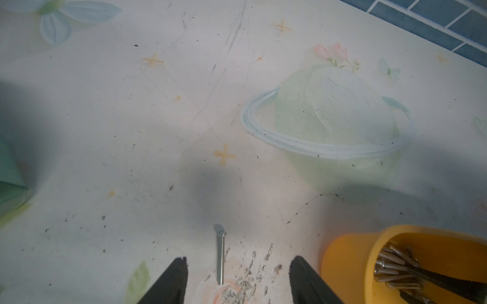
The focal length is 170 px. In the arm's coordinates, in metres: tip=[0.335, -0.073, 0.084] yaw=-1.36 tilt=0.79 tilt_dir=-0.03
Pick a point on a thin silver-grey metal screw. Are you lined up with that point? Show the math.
Thin silver-grey metal screw: pixel (222, 233)
Where the gripper would land if it went straight down: (220, 242)
Error right in the picture ≈ 0.002 m
Error up in the picture ≈ 0.008 m
Picture right, in the arm's axes = (cos(yaw), sin(yaw)) = (cos(-1.36), sin(-1.36)) = (0.209, -0.978)
Picture up, in the arm's axes = (-sin(yaw), cos(yaw)) = (0.978, 0.209)
Move = error right × picture right + error up × picture up = 0.002 × (0.209, -0.978) + 0.008 × (0.978, 0.209) = (0.008, 0.000) m
Goal = tip + move = (0.335, -0.073) + (0.008, 0.000) = (0.343, -0.073) m
Distance to move = √(0.008² + 0.000²) = 0.008 m
Lined up (within 0.02 m)? 0.008 < 0.02, so yes
